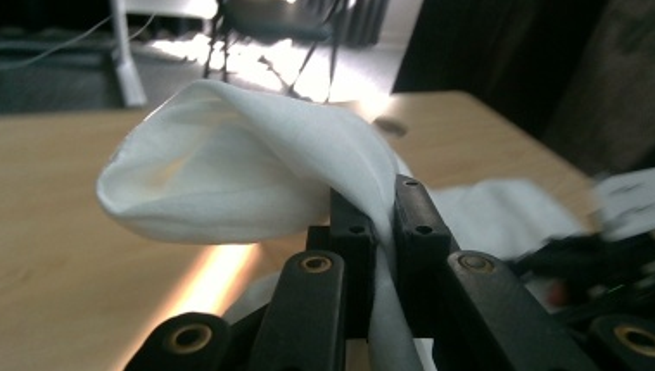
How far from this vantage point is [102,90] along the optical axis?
1.57 meters

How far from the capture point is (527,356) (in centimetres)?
4.9

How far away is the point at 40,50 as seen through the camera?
5.446ft

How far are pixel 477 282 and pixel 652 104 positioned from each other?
1448 mm

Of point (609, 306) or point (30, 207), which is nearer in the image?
point (609, 306)

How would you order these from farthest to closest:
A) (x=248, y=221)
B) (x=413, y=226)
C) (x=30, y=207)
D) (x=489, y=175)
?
(x=489, y=175), (x=30, y=207), (x=248, y=221), (x=413, y=226)

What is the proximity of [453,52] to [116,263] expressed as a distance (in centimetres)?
144.0

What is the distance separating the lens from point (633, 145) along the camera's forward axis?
3.829ft

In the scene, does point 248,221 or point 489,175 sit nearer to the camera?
point 248,221

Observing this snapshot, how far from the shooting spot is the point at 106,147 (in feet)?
1.21

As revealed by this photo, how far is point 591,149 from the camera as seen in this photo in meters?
1.28

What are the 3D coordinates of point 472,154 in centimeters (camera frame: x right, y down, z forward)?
(20.4, -4.4, 52.2)

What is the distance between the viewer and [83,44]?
1757 millimetres

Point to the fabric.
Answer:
(258,171)

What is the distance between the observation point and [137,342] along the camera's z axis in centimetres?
23.4

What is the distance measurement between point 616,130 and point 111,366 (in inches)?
58.68

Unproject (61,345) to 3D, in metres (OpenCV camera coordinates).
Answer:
(-0.158, 0.096, 0.224)

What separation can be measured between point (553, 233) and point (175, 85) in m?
1.69
